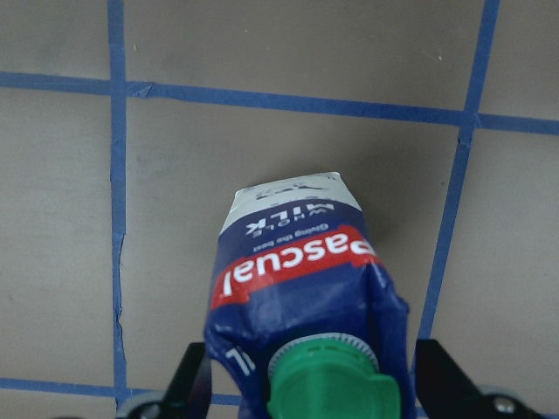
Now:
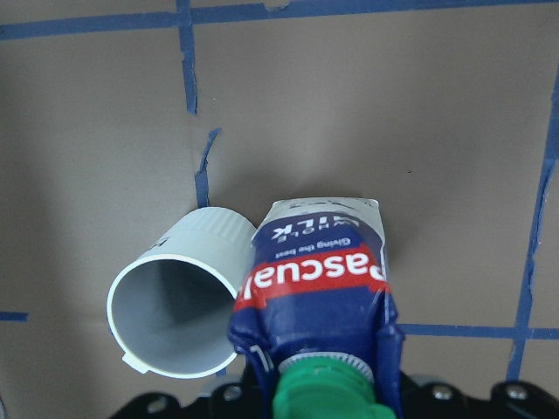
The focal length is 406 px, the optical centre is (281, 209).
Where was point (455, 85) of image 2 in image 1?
[21, 158]
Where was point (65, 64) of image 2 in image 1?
out of view
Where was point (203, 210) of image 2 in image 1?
out of view
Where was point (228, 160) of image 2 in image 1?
out of view
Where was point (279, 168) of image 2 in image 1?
out of view
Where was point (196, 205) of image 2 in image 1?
out of view
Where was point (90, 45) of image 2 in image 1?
out of view
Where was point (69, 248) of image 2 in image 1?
out of view
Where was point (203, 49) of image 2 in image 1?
out of view
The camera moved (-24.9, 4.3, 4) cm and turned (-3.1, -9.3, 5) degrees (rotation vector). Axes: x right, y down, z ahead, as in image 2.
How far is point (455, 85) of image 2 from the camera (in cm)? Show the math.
Match in image 1: (21, 158)
Lens distortion: small
Corrected for the turn = (21, 158) rotated by (3.1, 9.3, -5) degrees = (101, 159)
Shift in x = 101 − 455 = -354 px
Pixels from centre = 101 − 281 = -180 px
Depth = (focal length × move right − pixels from centre × move ahead) ÷ shift = (406 × (-24.9) − (-180) × 4) ÷ (-354) = (-10109.4 − (-720)) ÷ (-354) = -9389.4 ÷ (-354) = 26.5 cm
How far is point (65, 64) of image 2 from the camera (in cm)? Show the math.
Match in image 1: out of view, so can't triangulate
Estimated depth ≈ 29.0 cm
